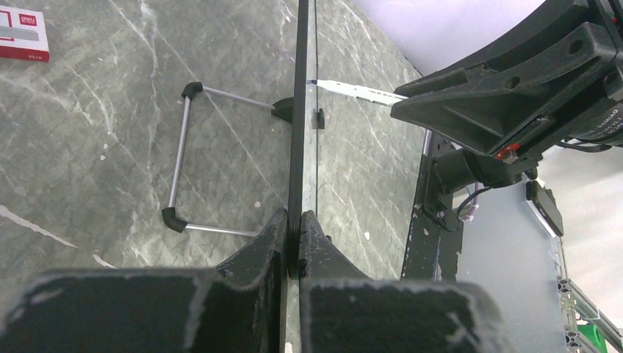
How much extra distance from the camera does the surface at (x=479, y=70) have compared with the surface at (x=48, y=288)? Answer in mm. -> 184
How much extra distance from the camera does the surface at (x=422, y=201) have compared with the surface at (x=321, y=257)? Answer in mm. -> 423
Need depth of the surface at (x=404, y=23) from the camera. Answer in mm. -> 662
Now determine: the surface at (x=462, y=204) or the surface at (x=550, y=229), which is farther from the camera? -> surface at (x=550, y=229)
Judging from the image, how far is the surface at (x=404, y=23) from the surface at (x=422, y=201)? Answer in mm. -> 393
